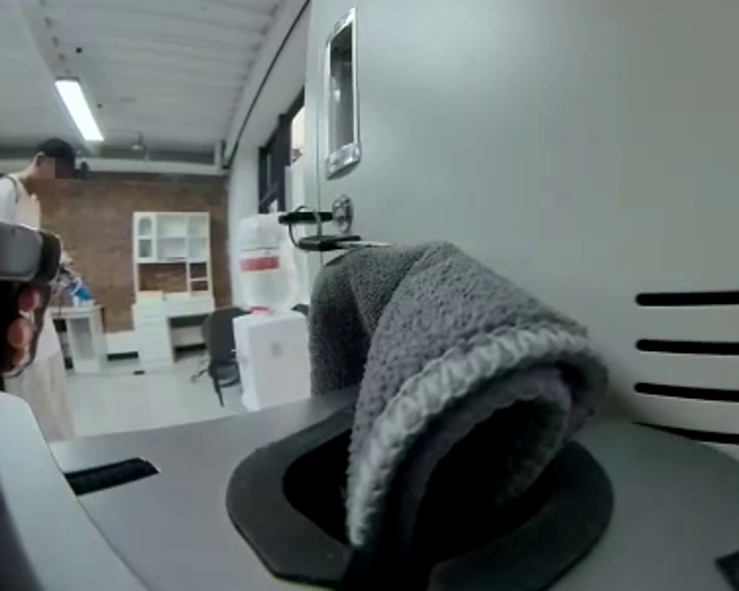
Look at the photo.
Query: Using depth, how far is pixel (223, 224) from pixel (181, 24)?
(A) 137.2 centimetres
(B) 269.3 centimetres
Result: B
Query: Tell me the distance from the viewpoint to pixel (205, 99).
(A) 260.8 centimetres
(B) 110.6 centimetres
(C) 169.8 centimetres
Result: A
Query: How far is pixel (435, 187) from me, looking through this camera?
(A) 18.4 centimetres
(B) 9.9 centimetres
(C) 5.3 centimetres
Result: B
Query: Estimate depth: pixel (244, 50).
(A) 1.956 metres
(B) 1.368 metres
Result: A
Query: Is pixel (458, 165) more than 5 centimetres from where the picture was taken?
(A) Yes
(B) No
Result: A
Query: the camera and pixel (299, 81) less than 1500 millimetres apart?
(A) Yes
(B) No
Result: B
